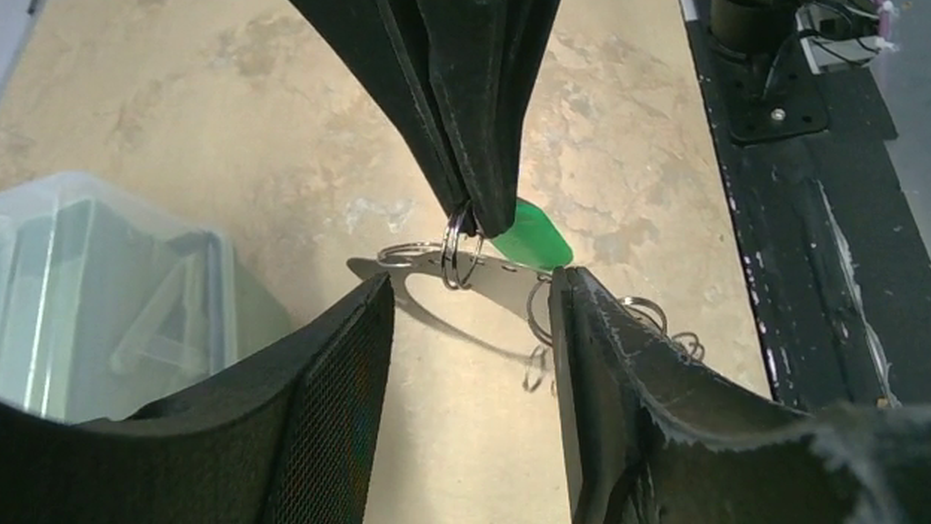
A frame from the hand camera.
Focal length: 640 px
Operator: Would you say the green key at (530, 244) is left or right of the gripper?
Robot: right
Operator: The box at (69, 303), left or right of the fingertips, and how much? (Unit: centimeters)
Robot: left 19.0
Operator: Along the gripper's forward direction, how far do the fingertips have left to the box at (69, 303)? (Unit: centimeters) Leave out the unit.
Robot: 6.5
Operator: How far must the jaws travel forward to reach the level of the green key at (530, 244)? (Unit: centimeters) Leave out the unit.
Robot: 1.8
